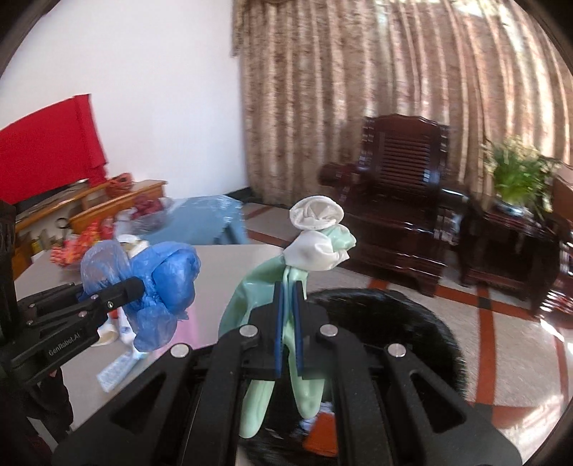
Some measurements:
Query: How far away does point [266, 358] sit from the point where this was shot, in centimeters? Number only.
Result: 6.8
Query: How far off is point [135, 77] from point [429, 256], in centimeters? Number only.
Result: 262.1
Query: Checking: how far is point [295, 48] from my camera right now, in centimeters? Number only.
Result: 164.4
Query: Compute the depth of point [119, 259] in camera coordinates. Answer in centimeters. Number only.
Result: 13.7
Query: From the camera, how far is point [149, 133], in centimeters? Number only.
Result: 156.6
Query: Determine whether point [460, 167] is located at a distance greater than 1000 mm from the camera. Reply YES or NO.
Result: YES
